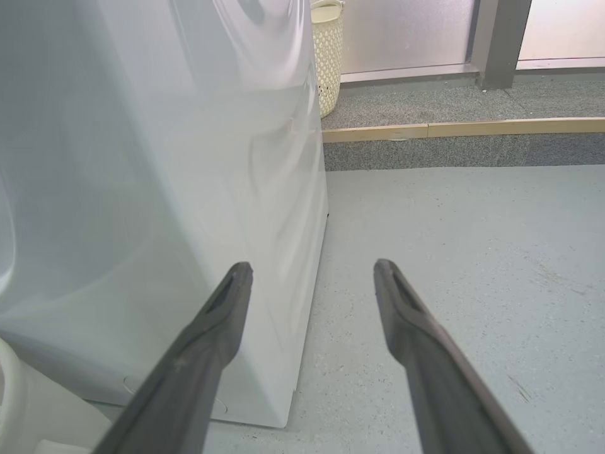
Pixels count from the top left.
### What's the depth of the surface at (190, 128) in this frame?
~0.158 meters

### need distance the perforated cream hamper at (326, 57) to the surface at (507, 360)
~0.695 meters

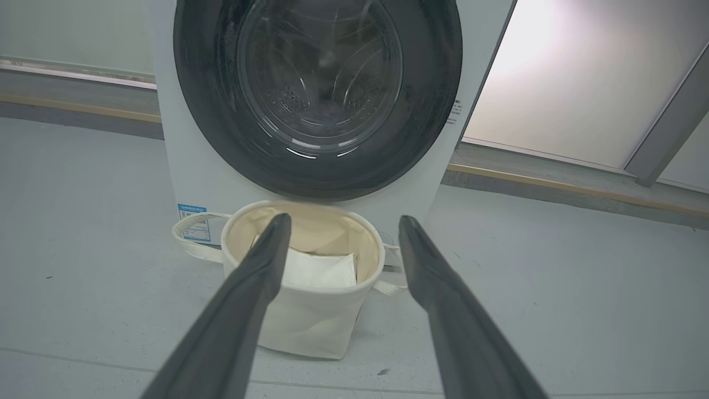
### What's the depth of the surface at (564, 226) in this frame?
~1.236 meters

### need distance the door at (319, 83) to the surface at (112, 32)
~1.433 meters

